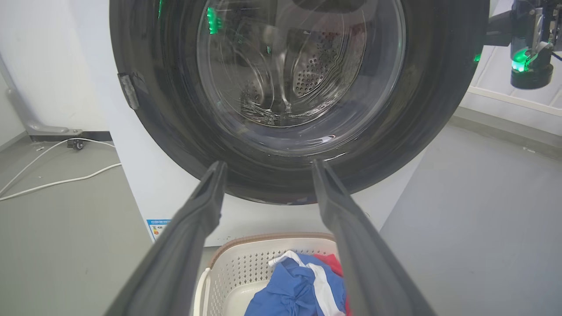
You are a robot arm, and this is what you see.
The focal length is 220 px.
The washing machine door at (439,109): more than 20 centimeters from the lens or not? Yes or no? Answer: yes
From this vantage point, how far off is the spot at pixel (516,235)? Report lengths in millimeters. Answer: It's 677 millimeters away.
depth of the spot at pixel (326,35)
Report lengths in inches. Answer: About 13.4 inches from the camera.
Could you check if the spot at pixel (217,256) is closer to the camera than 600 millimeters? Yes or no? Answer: yes
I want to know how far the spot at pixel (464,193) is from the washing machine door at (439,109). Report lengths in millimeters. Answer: It comes to 744 millimeters.
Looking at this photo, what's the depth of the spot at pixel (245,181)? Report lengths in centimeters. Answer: It's 39.4 centimeters away.
